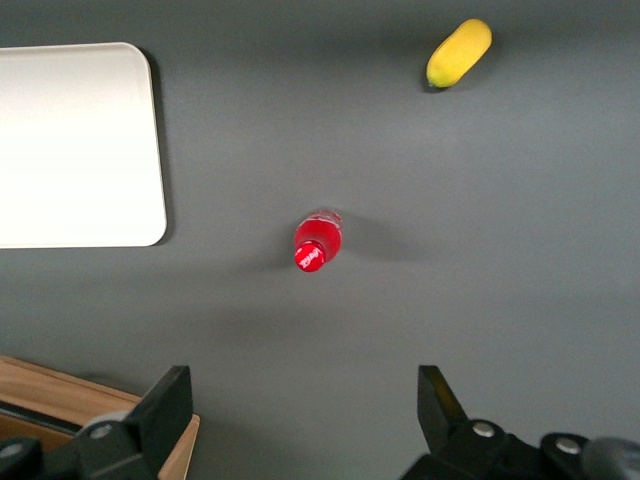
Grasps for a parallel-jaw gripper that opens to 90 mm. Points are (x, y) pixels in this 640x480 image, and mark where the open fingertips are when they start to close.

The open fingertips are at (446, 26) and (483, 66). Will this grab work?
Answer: Yes

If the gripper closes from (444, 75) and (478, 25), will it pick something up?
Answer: No

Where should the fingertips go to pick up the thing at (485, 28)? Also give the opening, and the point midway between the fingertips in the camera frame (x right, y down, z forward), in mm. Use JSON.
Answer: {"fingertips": [[436, 37], [472, 76]], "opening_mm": 63, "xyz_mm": [157, -221, 460]}

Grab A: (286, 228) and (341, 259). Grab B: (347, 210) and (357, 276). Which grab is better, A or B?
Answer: A

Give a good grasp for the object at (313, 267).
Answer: [[288, 234], [337, 253]]

